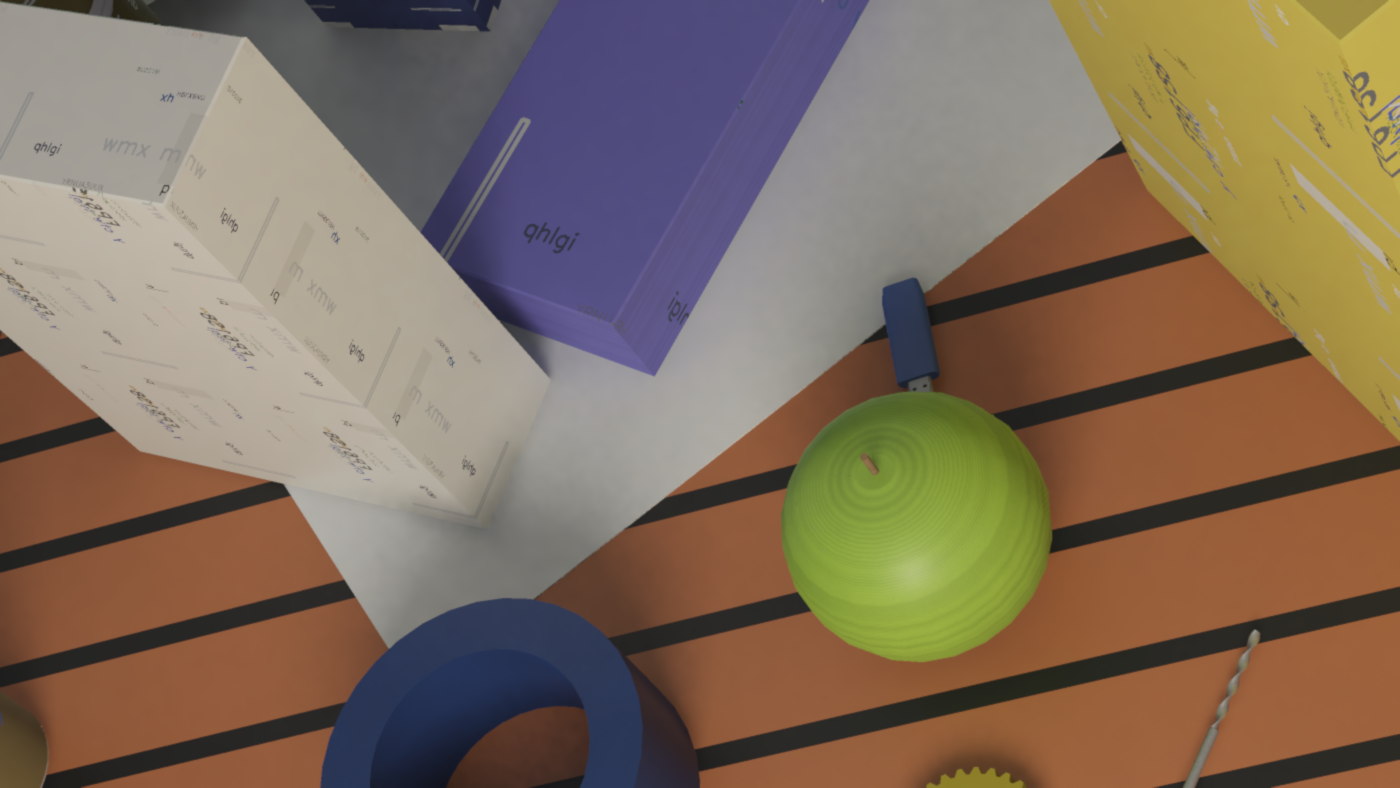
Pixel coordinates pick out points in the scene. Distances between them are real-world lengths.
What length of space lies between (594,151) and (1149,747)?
0.964 feet

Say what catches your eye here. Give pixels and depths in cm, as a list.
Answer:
- plug [910,335]: 110.5 cm
- box [239,275]: 99.7 cm

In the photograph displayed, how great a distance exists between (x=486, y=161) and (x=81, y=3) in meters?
0.152

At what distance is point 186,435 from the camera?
1172 mm

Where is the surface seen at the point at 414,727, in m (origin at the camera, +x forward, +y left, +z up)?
(1.075, 0.092, -0.108)

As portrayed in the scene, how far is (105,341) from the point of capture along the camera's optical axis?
3.624 feet

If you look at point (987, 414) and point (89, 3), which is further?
point (89, 3)

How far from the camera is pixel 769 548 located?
1095 mm

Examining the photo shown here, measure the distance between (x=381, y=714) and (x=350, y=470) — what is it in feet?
0.350

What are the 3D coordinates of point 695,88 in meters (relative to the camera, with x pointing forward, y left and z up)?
(1.147, 0.002, 0.105)

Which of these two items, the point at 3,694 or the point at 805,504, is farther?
the point at 3,694

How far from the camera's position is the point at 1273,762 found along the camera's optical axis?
0.993 meters

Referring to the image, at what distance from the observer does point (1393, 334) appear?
0.914m

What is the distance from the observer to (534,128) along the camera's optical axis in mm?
1166

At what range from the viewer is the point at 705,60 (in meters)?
1.151

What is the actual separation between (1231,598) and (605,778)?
201 mm

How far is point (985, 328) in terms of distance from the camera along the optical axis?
1.103m

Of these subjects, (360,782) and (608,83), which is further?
(608,83)
